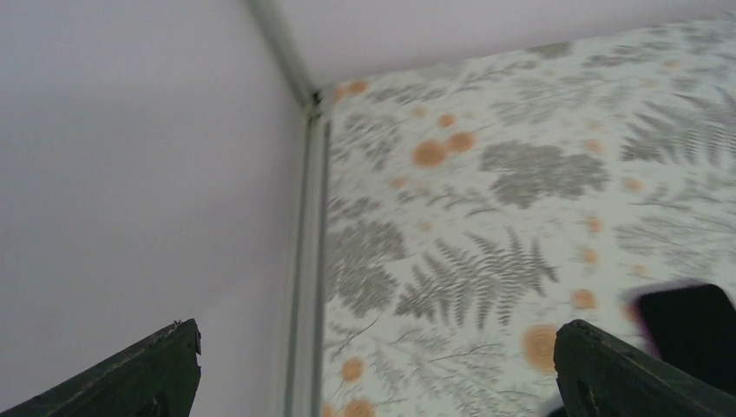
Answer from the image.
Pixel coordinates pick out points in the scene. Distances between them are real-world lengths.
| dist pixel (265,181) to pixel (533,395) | 331 mm |
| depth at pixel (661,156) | 385 mm |
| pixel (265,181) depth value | 418 mm |
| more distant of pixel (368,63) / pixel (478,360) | Pixel (368,63) |
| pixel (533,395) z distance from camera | 308 mm |
